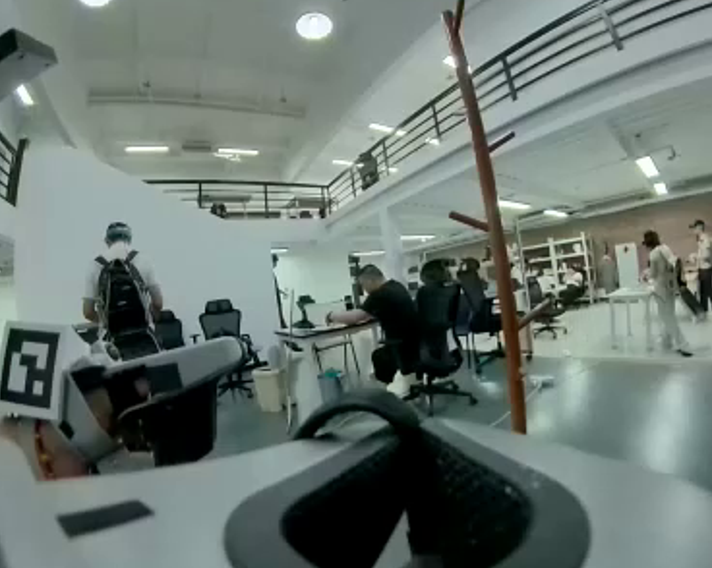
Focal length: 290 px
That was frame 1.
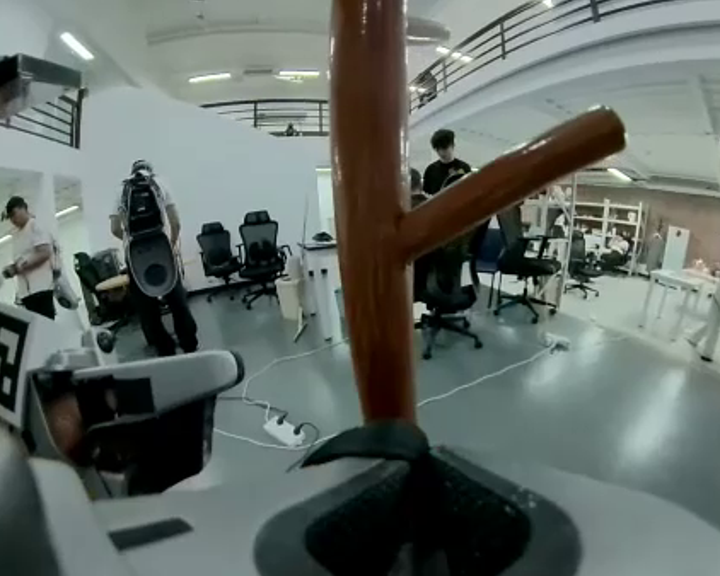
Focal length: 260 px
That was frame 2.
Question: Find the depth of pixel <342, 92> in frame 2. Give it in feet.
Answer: 0.3 ft.

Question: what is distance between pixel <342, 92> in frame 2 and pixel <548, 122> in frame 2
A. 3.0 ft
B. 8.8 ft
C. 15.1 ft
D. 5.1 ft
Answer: C

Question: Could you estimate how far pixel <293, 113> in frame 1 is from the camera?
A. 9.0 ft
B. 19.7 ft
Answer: B

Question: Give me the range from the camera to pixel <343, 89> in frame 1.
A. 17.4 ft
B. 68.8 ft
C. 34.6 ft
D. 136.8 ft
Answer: A

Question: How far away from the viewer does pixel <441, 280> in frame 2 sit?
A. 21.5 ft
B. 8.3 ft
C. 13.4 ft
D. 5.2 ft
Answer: D

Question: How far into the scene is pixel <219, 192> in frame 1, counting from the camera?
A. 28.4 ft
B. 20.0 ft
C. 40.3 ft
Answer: B

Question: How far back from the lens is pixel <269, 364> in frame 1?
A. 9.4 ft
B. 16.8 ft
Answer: A

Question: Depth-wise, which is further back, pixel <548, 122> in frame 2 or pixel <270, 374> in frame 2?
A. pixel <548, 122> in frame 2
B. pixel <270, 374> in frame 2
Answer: A

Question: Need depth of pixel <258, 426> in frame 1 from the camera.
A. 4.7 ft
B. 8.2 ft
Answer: B

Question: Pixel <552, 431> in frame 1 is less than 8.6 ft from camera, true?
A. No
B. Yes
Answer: B

